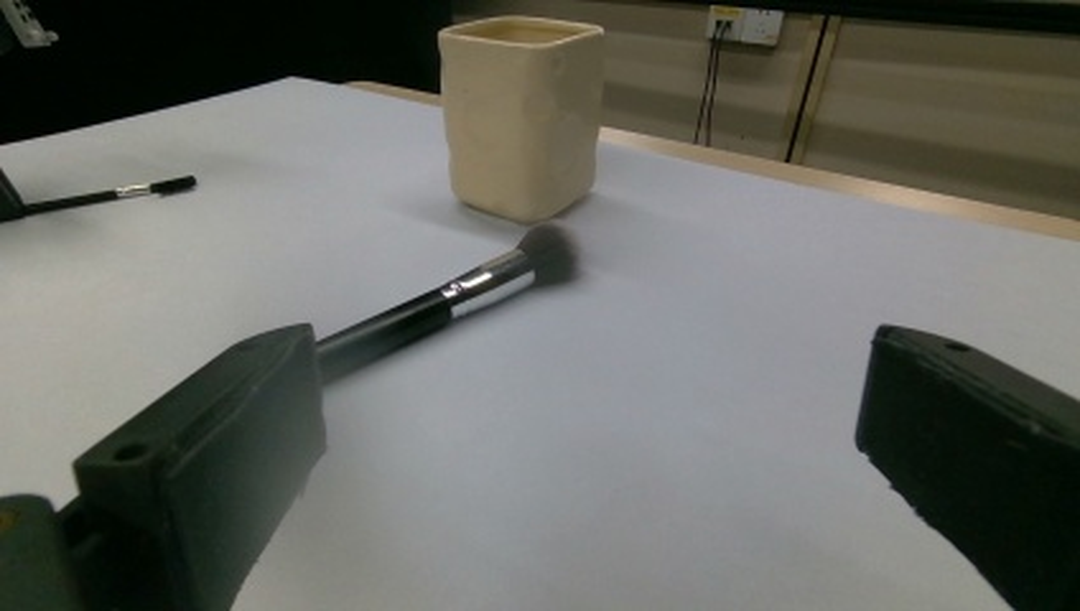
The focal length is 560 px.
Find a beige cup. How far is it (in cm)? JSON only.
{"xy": [523, 62], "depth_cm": 29.1}
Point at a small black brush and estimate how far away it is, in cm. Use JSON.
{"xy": [538, 263], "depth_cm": 28.7}
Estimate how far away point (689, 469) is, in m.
0.200
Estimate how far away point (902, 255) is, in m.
0.326
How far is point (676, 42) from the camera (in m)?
1.426
